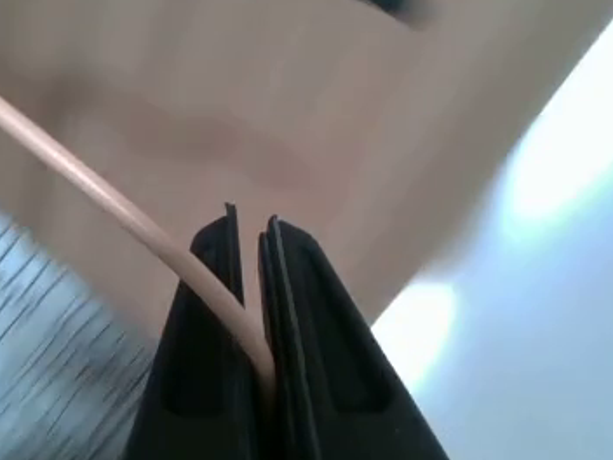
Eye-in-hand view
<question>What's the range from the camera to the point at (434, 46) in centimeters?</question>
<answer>76.2 cm</answer>
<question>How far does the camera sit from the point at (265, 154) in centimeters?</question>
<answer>86.7 cm</answer>
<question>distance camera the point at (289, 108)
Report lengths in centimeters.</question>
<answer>82.6 cm</answer>
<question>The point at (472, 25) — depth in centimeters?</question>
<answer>74.9 cm</answer>
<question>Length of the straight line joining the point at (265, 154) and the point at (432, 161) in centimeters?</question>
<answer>23.8 cm</answer>
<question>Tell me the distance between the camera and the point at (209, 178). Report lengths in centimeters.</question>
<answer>86.5 cm</answer>
